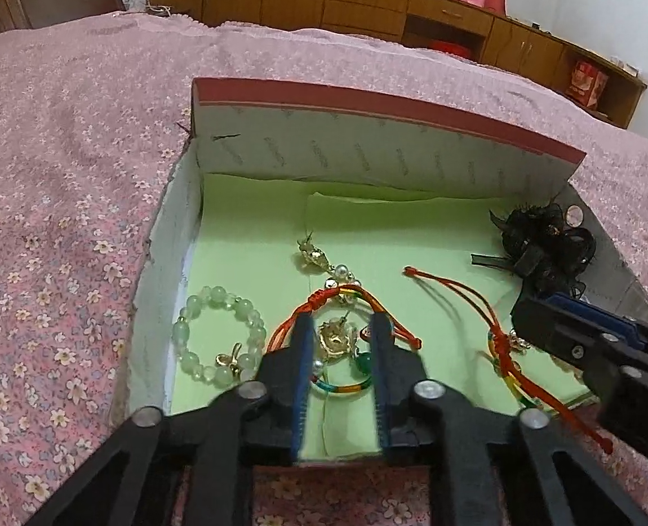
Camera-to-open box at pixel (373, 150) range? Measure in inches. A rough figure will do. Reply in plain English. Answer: It's roughly 8in from the lens.
